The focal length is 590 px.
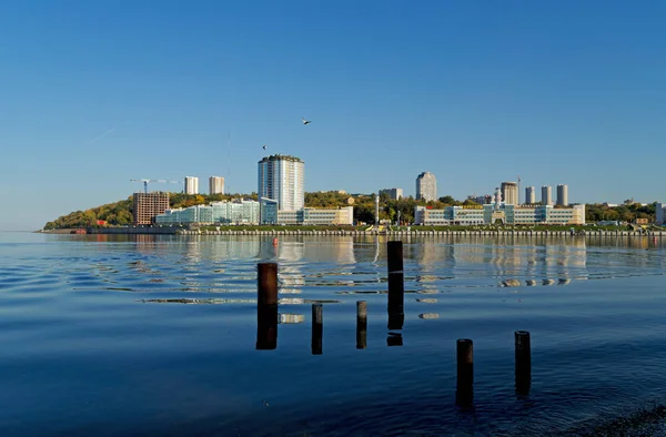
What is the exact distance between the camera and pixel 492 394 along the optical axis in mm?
12422

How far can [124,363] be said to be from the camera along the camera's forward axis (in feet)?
51.2

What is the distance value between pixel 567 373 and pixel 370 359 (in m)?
4.90

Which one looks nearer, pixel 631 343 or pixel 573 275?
pixel 631 343

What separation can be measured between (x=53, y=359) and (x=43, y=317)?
8220mm

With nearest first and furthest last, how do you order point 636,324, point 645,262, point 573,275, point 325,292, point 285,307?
point 636,324 → point 285,307 → point 325,292 → point 573,275 → point 645,262

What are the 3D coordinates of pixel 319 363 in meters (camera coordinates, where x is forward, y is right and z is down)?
(15.40, -0.36, 3.79)

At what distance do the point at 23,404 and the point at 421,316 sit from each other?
14.5 meters

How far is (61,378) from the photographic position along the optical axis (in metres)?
14.2

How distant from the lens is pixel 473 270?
46.9 m

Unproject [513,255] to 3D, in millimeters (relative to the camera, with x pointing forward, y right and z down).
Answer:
(67188, 20604, 4248)

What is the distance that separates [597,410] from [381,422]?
426 cm

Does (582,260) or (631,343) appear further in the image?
(582,260)

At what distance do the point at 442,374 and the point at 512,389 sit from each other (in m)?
1.88

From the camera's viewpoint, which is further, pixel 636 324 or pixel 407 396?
pixel 636 324

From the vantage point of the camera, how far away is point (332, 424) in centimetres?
1092

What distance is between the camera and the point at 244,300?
28.1 metres

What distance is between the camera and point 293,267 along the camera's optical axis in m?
49.3

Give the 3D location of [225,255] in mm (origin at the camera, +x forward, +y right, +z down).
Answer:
(69562, -12668, 4398)

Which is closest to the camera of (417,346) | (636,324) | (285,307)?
(417,346)

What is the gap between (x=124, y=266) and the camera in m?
51.2

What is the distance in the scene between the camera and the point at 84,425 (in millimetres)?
11070

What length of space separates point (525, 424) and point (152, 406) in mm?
7330
